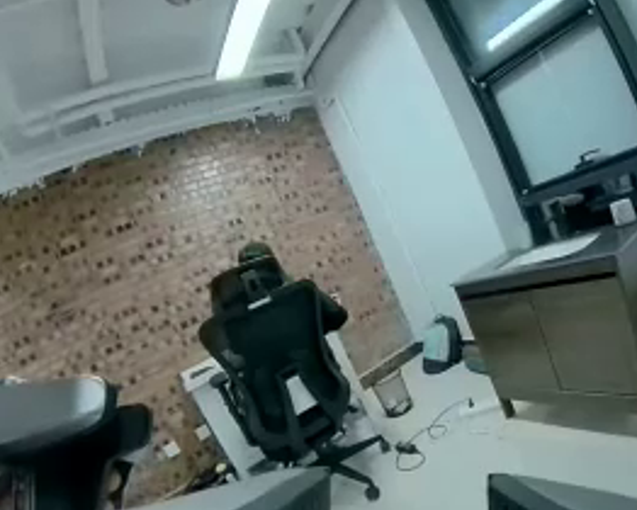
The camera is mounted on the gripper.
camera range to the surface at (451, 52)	2.042 m
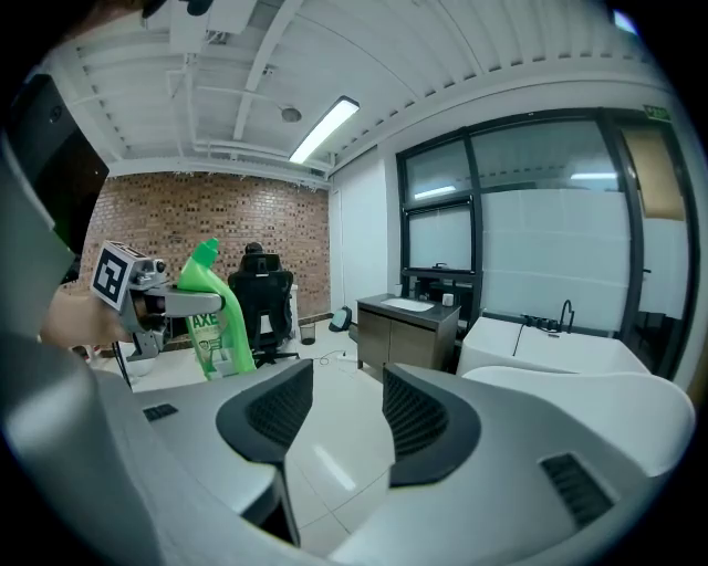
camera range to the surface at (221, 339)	0.194 m
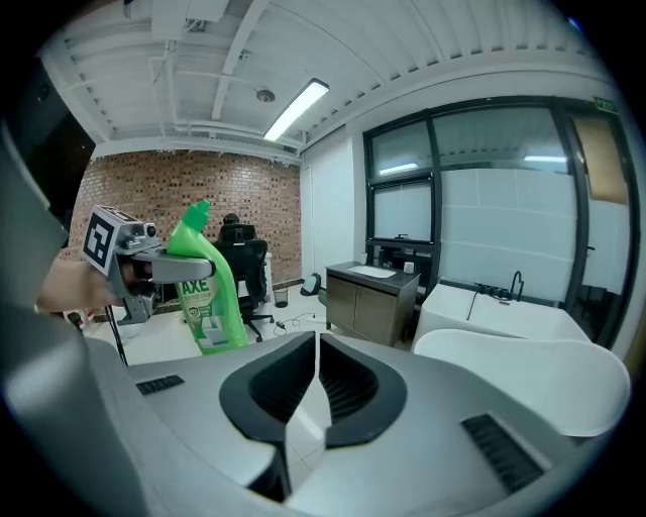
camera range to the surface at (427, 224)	1.473 m
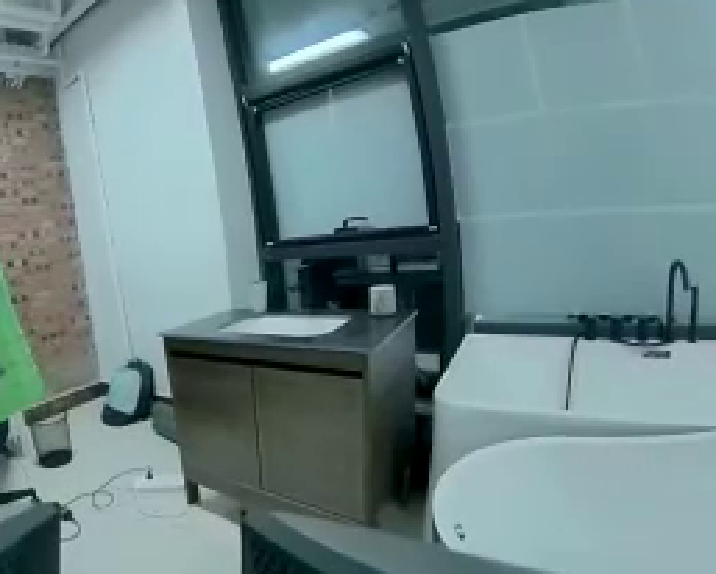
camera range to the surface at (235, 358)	1.255 m
